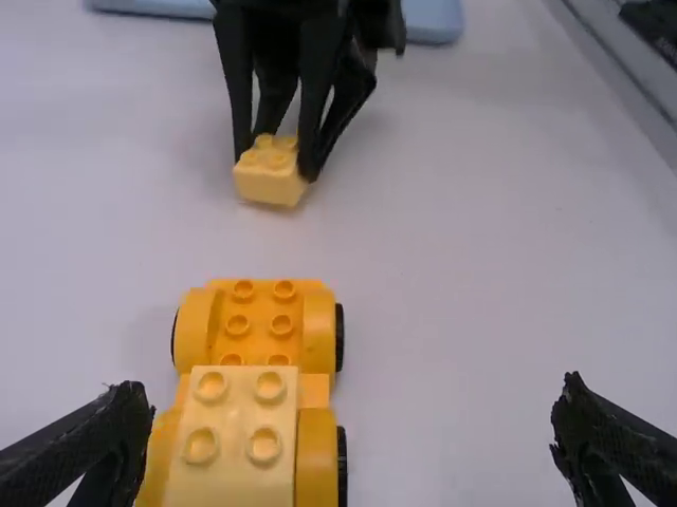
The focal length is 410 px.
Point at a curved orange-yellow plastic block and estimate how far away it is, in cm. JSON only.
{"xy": [234, 322], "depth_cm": 15.3}
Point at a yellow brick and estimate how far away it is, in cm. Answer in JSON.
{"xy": [234, 458], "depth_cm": 10.5}
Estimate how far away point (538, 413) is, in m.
0.159
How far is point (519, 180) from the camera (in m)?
0.257
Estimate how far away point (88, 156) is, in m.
0.248
